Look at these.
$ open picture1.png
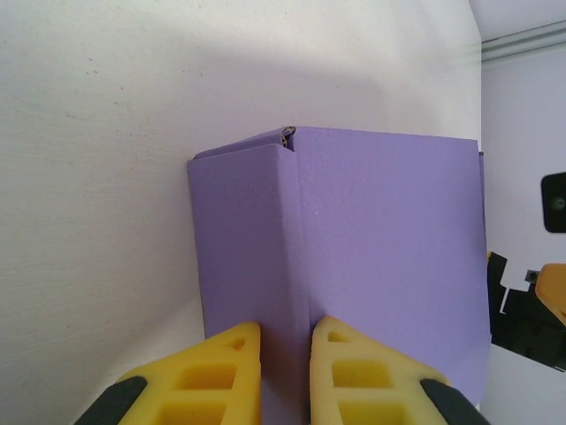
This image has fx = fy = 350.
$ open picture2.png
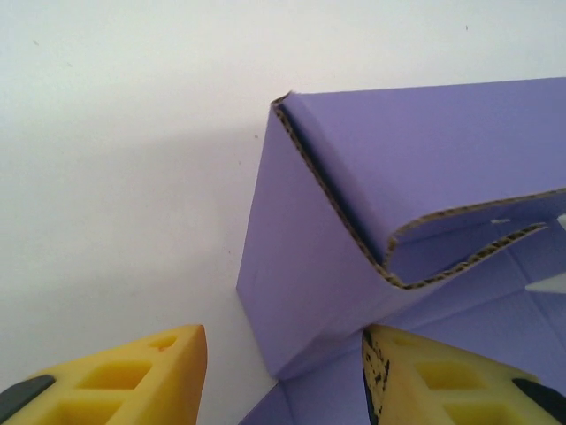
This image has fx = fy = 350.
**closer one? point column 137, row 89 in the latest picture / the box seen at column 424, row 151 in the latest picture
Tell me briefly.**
I'd say the box seen at column 424, row 151 in the latest picture.

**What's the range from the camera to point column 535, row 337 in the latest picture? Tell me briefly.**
I'd estimate 0.167 metres.

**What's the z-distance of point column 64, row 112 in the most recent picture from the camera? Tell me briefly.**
That's 0.175 metres.

